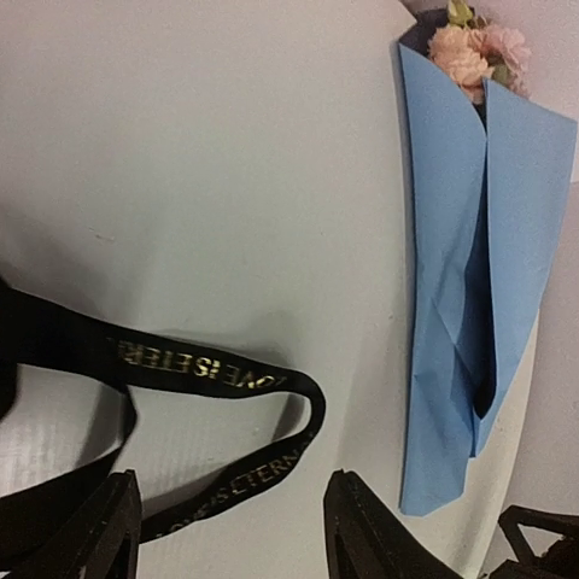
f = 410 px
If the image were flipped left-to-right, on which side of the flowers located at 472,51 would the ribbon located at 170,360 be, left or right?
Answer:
right
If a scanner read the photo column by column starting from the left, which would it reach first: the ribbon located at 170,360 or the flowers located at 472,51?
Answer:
the ribbon
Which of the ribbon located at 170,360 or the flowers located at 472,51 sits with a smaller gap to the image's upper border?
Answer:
the flowers
